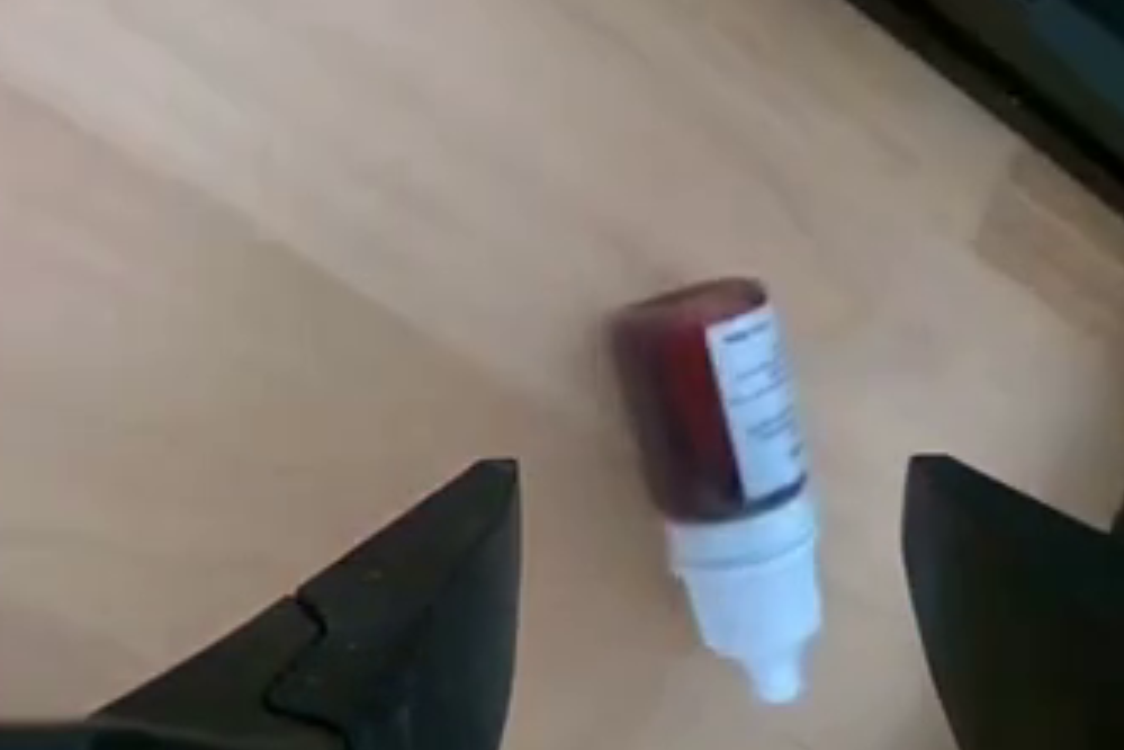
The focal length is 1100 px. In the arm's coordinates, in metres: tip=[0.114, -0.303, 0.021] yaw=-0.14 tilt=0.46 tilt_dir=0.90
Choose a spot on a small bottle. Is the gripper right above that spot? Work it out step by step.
Small bottle: pixel (700, 353)
Spot straight below the gripper: (674, 485)
Gap right in the image: about 0.001 m
Gap up in the image: about 0.014 m
Image right, in the arm's axes = (cos(yaw), sin(yaw)) = (cos(-0.14), sin(-0.14)) = (0.990, -0.140)
Image up, in the arm's axes = (-sin(yaw), cos(yaw)) = (0.140, 0.990)
Move = gap right * image right + gap up * image up = 0.001 * (0.990, -0.140) + 0.014 * (0.140, 0.990) = (0.003, 0.014) m
New position = tip + move = (0.114, -0.303) + (0.003, 0.014) = (0.117, -0.289) m
Distance to move = sqrt(0.003^2 + 0.014^2) = 0.014 m
Lined up (within 0.02 m)? 0.014 < 0.02, so yes
